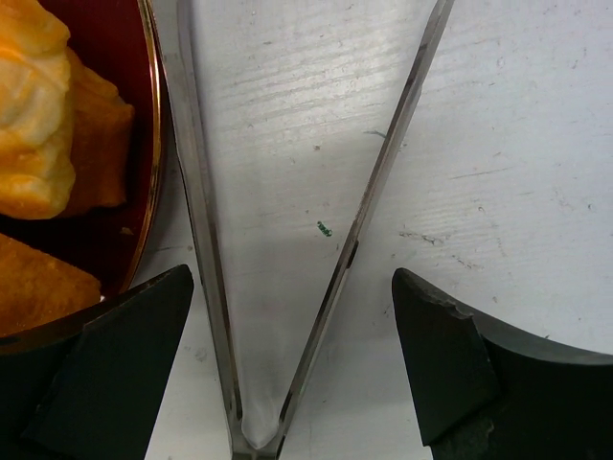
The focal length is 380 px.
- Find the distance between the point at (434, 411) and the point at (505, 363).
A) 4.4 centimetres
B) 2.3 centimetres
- A
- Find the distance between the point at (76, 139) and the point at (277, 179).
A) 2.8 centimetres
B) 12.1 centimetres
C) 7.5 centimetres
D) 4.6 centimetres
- C
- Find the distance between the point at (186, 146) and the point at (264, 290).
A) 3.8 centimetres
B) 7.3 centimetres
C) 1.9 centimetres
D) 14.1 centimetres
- B
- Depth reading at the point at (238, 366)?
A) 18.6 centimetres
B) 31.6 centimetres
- A
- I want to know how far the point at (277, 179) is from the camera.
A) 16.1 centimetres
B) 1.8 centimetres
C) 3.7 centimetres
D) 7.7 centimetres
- A
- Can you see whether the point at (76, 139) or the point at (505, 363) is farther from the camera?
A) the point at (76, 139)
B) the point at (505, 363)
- A
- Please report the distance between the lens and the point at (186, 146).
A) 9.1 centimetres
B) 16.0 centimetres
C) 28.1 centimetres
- B
